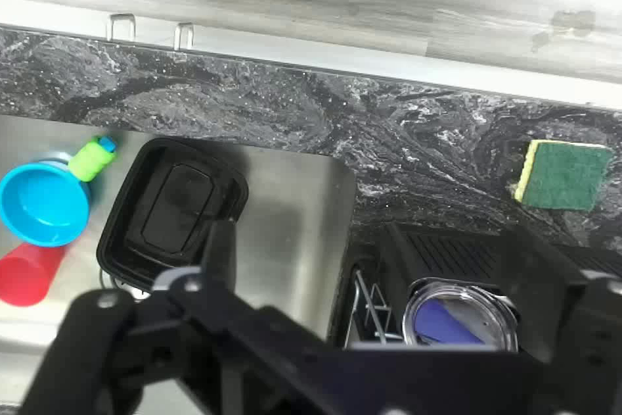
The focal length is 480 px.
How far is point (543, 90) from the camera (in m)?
0.526
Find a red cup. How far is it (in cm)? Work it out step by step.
Position in the image: (18, 280)
Opposite edges: (8, 304), (35, 245)
Apparent size = √((35 − 8)² + (304 − 245)²) = 65 px
Physical size ≈ 8.7 cm
Depth = focal length × physical size / apparent size = 480 × 8.7 / 65 = 64.2 cm
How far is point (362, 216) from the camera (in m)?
0.536
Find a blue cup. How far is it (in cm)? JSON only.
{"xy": [44, 205], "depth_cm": 66.6}
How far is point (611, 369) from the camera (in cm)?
8.2
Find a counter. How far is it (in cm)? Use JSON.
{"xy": [281, 103], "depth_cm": 49.0}
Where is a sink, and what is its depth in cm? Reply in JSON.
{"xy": [289, 237], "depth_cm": 70.1}
